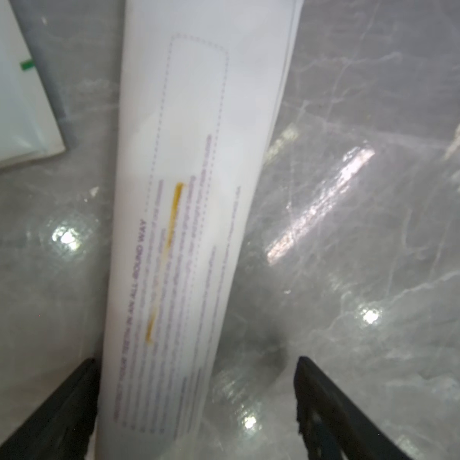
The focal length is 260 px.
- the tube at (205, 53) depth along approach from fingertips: 2.2 centimetres.
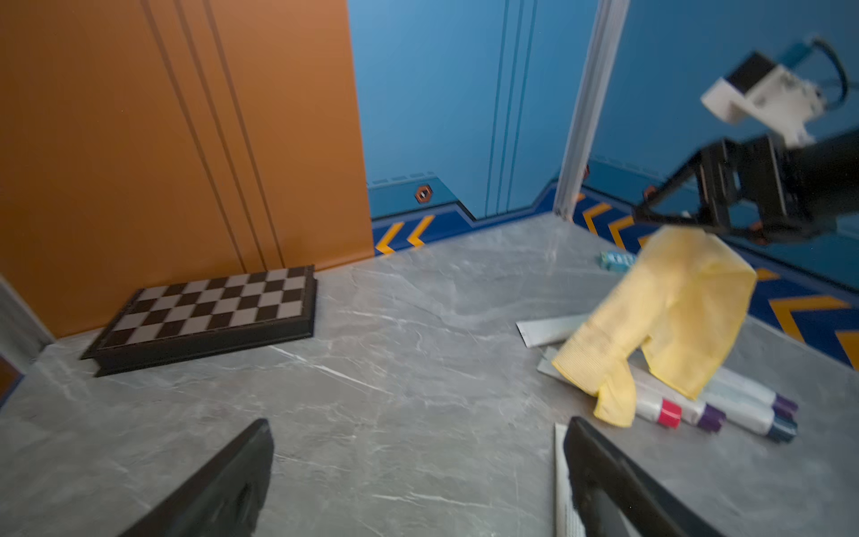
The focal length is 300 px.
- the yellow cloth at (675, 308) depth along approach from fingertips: 24.0 centimetres.
